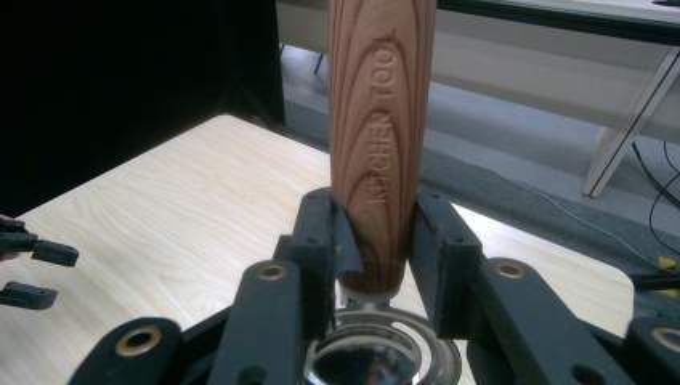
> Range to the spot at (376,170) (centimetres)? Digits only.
8.7
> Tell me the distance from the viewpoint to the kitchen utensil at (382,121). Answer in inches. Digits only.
3.3
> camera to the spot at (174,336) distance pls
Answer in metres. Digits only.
0.058
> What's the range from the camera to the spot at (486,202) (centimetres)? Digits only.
160.8
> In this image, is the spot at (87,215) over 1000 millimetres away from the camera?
No
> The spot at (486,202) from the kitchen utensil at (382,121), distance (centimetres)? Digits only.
166.7
